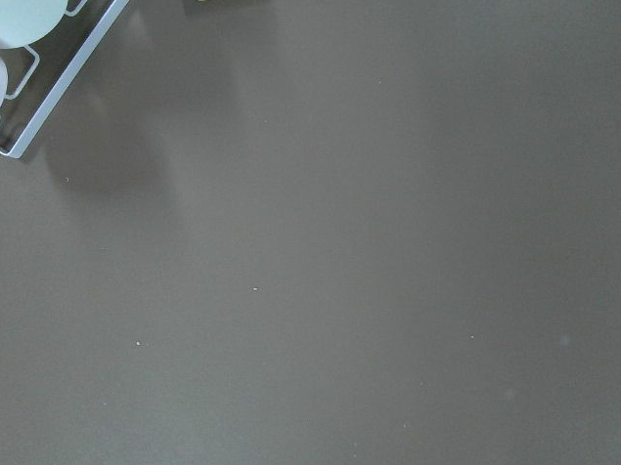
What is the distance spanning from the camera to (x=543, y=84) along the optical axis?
38.7 centimetres

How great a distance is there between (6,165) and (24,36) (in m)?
0.138

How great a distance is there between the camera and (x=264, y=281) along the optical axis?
38.8cm

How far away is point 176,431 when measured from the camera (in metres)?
0.387

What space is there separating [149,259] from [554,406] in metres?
0.368

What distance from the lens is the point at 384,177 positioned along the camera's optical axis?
388 millimetres

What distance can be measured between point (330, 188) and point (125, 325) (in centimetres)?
21.1

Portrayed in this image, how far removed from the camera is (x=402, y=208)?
38.8 centimetres

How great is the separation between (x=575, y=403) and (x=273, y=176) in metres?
0.322

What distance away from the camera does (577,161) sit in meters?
0.386

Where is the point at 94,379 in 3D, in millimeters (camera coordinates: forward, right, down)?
(389, -185, 126)

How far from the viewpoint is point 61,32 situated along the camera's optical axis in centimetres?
38.8

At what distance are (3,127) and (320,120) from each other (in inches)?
10.72

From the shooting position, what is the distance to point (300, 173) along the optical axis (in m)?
0.389

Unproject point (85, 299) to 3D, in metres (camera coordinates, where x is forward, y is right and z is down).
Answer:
(0.389, -0.193, 0.057)

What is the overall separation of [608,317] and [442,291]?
0.470ft

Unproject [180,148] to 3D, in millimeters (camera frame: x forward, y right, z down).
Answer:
(390, -111, -72)

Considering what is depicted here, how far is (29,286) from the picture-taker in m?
0.390
